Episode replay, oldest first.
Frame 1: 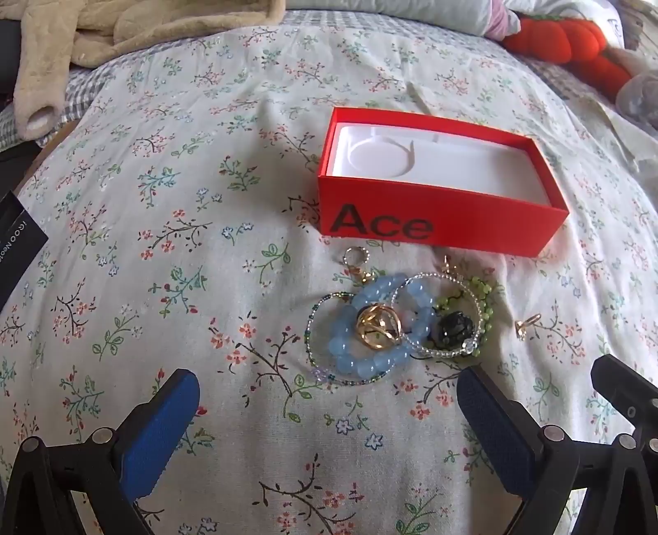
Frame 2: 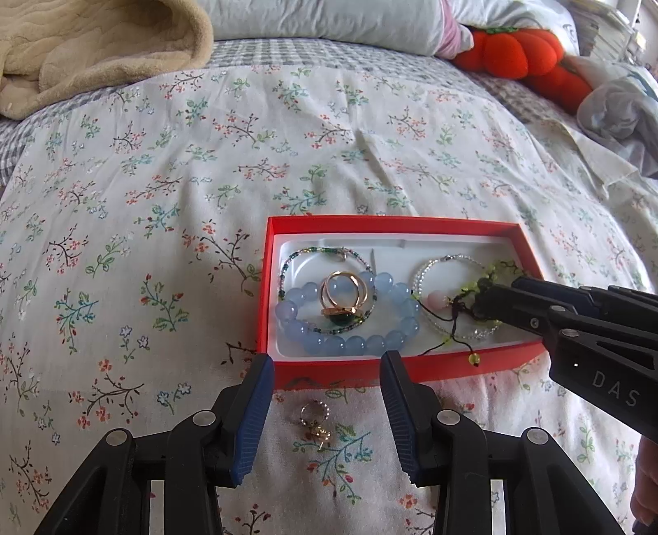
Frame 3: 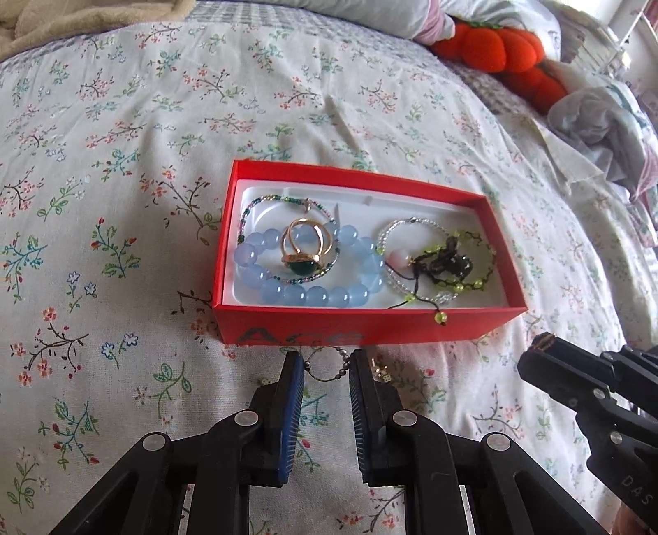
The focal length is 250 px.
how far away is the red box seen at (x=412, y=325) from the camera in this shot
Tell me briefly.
15.9 cm or so.
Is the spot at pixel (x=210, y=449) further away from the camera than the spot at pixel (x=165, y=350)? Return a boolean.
False
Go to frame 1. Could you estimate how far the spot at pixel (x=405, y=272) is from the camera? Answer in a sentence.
The depth is 20.9 cm.
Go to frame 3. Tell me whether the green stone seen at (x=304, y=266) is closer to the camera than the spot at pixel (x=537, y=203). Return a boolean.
True
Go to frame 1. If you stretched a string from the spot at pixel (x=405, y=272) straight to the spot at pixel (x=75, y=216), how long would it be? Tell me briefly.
Roughly 32.5 cm in a straight line.
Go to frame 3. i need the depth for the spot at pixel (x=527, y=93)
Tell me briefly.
60.2 cm or so.
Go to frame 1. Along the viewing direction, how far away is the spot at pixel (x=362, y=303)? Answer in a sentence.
I'd say 19.5 cm.
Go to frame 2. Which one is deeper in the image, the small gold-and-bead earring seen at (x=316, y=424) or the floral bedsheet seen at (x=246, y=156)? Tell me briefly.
The floral bedsheet.
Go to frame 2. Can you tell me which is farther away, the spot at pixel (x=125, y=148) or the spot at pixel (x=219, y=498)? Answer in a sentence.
The spot at pixel (x=125, y=148), it's more distant.
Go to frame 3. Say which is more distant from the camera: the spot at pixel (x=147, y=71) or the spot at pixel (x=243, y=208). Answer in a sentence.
The spot at pixel (x=147, y=71) is more distant.
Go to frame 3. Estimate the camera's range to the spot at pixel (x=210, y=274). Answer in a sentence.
I'd estimate 18.0 cm.
